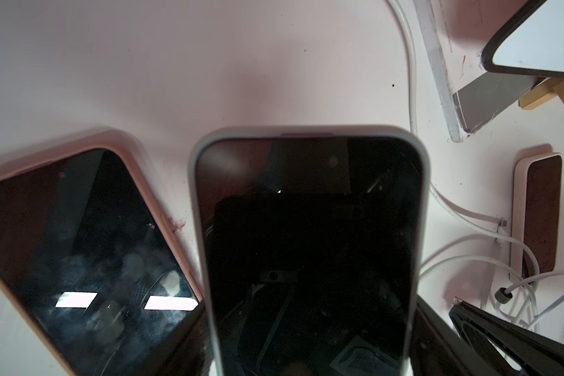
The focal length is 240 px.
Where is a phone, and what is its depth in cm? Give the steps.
Pixel: (309, 202)
Edges: (200, 255), (419, 255)
Size in pixels = 419 - 200 = 219 px
Real size: about 6.8 cm
Distance from the camera = focal length * real size / size in pixels = 240 * 6.8 / 219 = 7.5 cm
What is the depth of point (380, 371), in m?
0.083
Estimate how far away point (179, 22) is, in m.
0.141
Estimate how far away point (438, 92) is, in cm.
21.7
